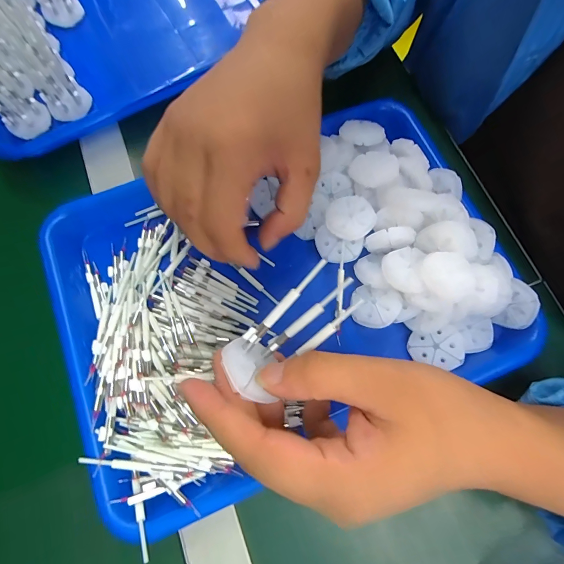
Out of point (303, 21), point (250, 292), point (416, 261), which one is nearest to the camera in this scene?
point (303, 21)

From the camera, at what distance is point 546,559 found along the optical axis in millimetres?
217

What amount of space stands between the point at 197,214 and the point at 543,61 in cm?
25.3

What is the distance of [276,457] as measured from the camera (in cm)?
13.7

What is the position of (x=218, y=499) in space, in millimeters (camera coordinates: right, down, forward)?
(-40, 138, 211)

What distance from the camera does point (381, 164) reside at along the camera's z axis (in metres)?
0.27

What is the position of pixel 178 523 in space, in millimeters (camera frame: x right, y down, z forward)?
(-64, 149, 205)

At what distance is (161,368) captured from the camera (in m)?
0.23

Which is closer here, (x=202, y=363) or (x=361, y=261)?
(x=202, y=363)

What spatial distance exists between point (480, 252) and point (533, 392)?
4.05 inches

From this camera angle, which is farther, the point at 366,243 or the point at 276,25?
the point at 366,243

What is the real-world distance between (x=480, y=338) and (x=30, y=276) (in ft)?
2.98

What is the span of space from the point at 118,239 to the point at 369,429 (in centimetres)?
24.7

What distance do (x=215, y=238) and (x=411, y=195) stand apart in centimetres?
16.1

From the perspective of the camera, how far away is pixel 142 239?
0.906 feet

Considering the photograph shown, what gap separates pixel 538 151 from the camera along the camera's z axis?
245 mm

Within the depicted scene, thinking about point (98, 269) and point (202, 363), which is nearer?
point (202, 363)

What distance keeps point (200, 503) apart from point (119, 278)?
0.17 metres

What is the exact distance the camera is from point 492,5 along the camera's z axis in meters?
0.23

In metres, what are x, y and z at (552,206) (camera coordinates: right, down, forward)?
(0.201, -0.056, 0.247)

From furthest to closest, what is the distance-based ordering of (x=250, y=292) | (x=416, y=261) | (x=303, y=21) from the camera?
1. (x=250, y=292)
2. (x=416, y=261)
3. (x=303, y=21)

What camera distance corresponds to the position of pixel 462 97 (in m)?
0.29

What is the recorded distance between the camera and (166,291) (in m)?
0.26
